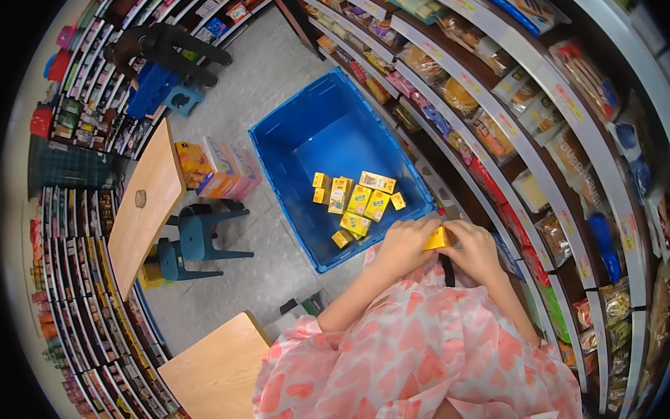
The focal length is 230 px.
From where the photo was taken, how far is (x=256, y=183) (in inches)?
69.53

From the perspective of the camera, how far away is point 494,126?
0.512 m

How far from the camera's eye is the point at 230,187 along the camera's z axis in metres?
1.567

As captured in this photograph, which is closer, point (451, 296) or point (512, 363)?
point (512, 363)

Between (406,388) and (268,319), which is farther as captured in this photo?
(268,319)

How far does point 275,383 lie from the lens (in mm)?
196

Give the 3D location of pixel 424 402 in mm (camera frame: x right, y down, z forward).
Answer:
(73, 167, 137)

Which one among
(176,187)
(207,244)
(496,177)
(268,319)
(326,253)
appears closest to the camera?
(496,177)

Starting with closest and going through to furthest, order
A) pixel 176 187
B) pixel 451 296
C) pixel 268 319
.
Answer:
pixel 451 296 < pixel 176 187 < pixel 268 319

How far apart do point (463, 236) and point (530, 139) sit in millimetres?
274

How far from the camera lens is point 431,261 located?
47.8 centimetres

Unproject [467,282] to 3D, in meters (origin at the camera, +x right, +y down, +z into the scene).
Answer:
(0.259, 0.144, 0.388)

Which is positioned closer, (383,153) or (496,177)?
(496,177)

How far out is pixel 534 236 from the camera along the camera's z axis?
0.521 metres

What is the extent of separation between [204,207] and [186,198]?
65.7 centimetres

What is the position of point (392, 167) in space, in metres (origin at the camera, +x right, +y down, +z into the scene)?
(0.213, -0.157, 0.834)

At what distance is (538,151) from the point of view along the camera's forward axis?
333 mm

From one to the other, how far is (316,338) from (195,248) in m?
1.425

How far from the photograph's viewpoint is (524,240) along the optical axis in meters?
0.664

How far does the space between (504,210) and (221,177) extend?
60.87 inches

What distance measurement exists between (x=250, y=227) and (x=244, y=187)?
322mm

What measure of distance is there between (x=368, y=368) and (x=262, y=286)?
173.9 centimetres

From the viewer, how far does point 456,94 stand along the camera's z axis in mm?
575
